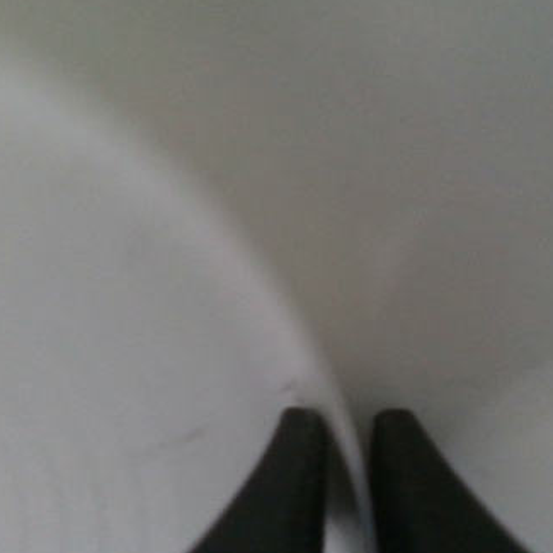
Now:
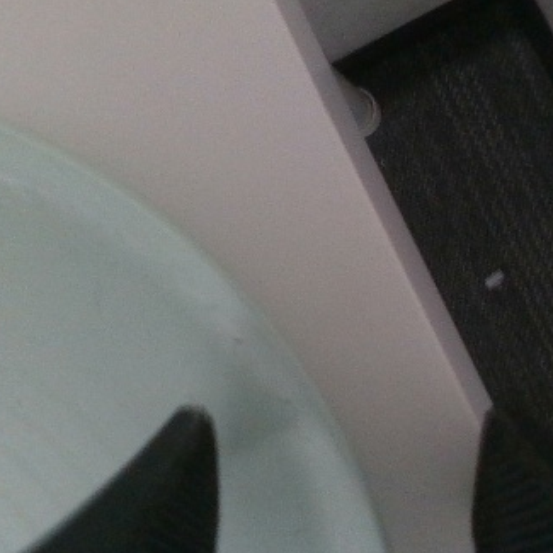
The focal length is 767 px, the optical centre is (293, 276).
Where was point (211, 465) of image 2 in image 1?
on the gripper
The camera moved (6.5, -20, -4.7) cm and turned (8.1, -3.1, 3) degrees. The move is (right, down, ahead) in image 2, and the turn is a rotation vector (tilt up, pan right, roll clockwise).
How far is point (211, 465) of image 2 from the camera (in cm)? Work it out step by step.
Match in image 1: it moves with the camera, so can't triangulate
Depth ≈ 11.5 cm
